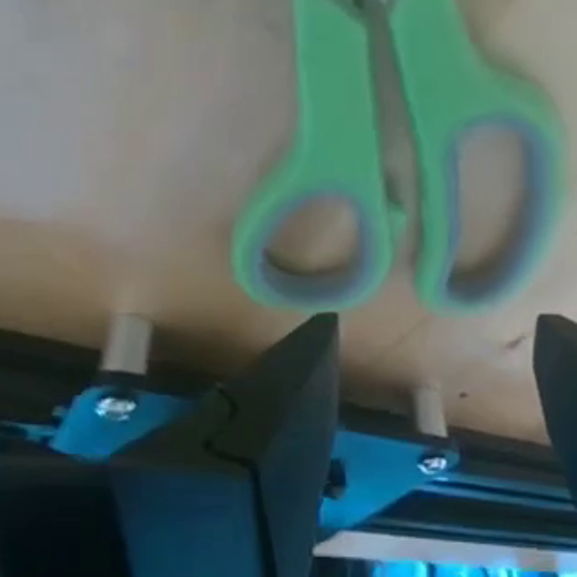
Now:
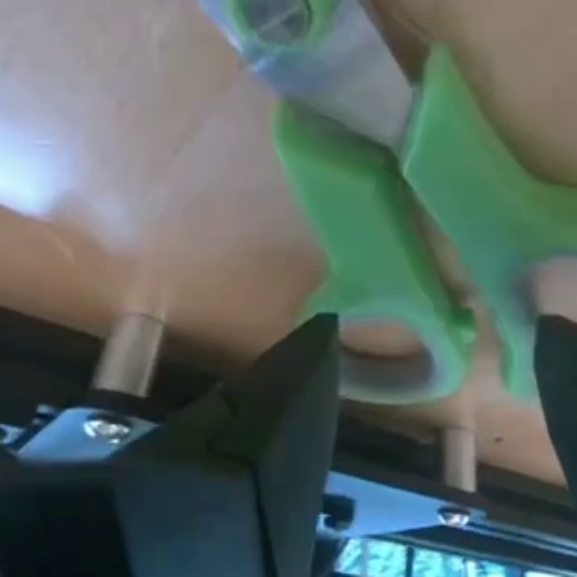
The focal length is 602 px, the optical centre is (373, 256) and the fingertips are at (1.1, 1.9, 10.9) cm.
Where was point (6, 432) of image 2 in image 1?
[27, 431]
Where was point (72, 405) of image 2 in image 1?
[84, 389]
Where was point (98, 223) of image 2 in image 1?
[92, 228]
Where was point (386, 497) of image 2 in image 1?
[371, 451]
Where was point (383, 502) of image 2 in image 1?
[369, 459]
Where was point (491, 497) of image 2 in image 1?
[464, 451]
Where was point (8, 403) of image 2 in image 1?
[28, 409]
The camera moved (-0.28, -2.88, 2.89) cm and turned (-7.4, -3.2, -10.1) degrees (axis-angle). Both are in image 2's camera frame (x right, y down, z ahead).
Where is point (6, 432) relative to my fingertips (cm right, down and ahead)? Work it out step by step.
Same point in image 1: (27, 431)
Lens distortion: small
Corrected for the turn = (27, 431) rotated by (7.4, 3.2, 10.1) degrees = (60, 289)
Shift in y = 289 - 432 = -143 px
Pixels from centre = 289 - 256 = 33 px
Depth = (focal length * move down - pixels from centre * move ahead) / shift = (602 * (-2.88) - 33 * 2.89) / (-143) = (-1733.76 - 95.37) / (-143) = -1829.13 / (-143) = 12.8 cm
Right of the camera = (x - centre x) * depth / focal length = (6 - 373) * 12.8 / 602 = -7.8 cm
Down from the camera = (y - centre y) * depth / focal length = (432 - 256) * 12.8 / 602 = 3.7 cm
Offset = (right, down, depth) - fingertips = (-7.8, 3.7, 12.8) - (1.1, 1.9, 10.9) = (-8.9, 1.8, 1.9) cm
If I closed now, would that point be between the fingertips? no
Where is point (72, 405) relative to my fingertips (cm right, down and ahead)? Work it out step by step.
Same point in image 1: (84, 389)
Lens distortion: small
Corrected for the turn = (84, 389) rotated by (7.4, 3.2, 10.1) degrees = (117, 260)
Shift in y = 260 - 405 = -145 px
Pixels from centre = 260 - 256 = 4 px
Depth = (focal length * move down - pixels from centre * move ahead) / shift = (602 * (-2.88) - 4 * 2.89) / (-145) = (-1733.76 - 11.56) / (-145) = -1745.32 / (-145) = 12.0 cm
Right of the camera = (x - centre x) * depth / focal length = (72 - 373) * 12.0 / 602 = -6.0 cm
Down from the camera = (y - centre y) * depth / focal length = (405 - 256) * 12.0 / 602 = 3.0 cm
Offset = (right, down, depth) - fingertips = (-6.0, 3.0, 12.0) - (1.1, 1.9, 10.9) = (-7.1, 1.1, 1.1) cm
If I closed now, would that point be between the fingertips? no
